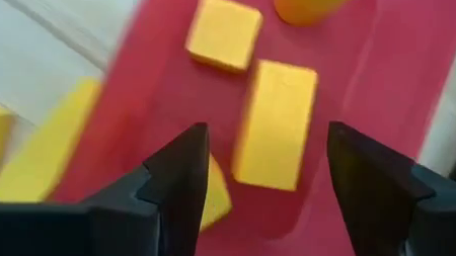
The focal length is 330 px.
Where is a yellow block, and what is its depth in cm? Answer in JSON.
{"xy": [269, 151], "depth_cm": 15.3}
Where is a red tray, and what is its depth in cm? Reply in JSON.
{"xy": [379, 50], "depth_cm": 19.5}
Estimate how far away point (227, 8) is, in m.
0.162
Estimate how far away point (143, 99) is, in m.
0.184
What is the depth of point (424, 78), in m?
0.150
